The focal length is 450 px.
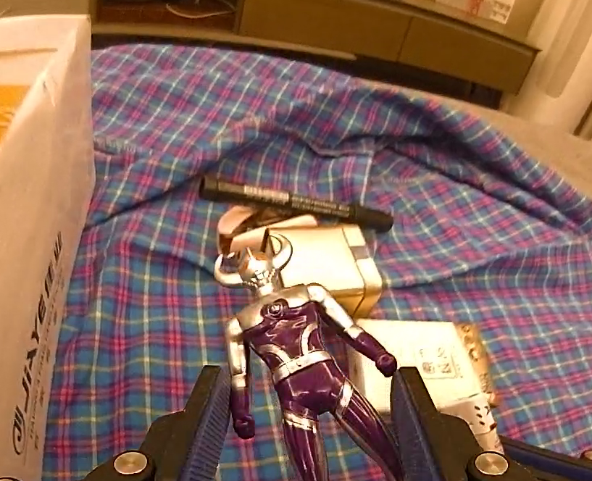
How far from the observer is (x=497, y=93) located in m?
1.76

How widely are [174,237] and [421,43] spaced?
4.837ft

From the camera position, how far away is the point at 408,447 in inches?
3.66

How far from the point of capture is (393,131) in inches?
14.74

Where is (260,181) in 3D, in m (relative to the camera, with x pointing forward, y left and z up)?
(0.337, 0.027, 0.045)

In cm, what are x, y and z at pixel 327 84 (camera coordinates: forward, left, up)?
(46.6, -3.3, 17.0)

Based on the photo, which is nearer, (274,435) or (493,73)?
(274,435)

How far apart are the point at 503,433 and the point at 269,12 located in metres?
1.41

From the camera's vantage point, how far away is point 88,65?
0.22m

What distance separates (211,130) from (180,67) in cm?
11.6

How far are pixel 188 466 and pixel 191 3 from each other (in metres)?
1.62

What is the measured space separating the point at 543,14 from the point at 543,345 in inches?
72.66

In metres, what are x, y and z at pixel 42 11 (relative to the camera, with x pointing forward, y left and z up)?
(1.166, 0.837, 0.764)

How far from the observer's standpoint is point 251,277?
14.0 centimetres

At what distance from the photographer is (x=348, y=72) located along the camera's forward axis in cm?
164.1

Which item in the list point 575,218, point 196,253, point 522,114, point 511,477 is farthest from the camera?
point 522,114

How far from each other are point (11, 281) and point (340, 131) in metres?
0.28

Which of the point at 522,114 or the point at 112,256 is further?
the point at 522,114

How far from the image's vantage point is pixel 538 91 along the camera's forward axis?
5.330ft

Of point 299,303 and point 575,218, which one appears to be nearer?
point 299,303

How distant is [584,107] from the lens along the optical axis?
5.357 feet

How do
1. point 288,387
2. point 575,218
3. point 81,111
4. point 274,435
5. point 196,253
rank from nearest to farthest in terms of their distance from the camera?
point 288,387, point 274,435, point 81,111, point 196,253, point 575,218

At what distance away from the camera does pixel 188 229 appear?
27.9cm
